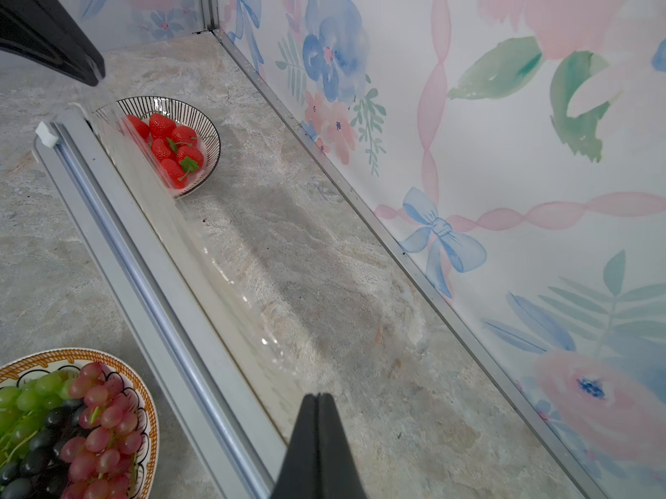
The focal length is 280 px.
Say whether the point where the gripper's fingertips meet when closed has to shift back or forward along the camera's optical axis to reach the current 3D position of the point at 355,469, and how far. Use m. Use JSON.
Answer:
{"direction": "back", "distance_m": 0.033}

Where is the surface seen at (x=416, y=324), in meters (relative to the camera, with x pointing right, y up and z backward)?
(0.125, -0.107, -0.429)

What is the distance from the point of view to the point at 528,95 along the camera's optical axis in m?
0.28

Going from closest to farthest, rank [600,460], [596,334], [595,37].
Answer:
[595,37], [596,334], [600,460]

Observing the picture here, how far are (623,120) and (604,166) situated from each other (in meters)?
0.04

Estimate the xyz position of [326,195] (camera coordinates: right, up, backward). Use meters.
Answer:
(-0.013, 0.090, -0.495)

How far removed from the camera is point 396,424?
36.4 cm

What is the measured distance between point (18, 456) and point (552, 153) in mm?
566

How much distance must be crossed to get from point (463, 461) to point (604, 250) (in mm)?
284

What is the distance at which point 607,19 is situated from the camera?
0.22 meters

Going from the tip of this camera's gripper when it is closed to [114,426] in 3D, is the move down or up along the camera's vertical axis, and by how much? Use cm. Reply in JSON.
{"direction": "down", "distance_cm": 10.8}

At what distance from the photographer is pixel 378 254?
0.47 meters

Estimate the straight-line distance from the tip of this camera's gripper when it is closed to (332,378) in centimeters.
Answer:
29.5

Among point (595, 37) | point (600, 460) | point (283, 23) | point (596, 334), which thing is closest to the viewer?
point (595, 37)

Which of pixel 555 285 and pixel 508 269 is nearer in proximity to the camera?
pixel 555 285

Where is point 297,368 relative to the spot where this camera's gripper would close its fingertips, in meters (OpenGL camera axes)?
(-0.045, -0.094, -0.269)

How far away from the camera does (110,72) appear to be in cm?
50.4

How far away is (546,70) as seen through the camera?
0.26 m

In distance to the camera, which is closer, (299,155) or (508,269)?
(508,269)

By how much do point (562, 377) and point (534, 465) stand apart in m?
0.12

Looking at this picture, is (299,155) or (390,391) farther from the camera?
(299,155)

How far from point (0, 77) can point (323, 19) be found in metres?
0.54

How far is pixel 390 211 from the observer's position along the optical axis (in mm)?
497

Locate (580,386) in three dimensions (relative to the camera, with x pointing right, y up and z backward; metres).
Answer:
(0.316, -0.163, -0.367)

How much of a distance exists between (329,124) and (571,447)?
0.60 metres

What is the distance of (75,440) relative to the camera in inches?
9.77

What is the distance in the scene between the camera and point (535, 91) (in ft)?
0.90
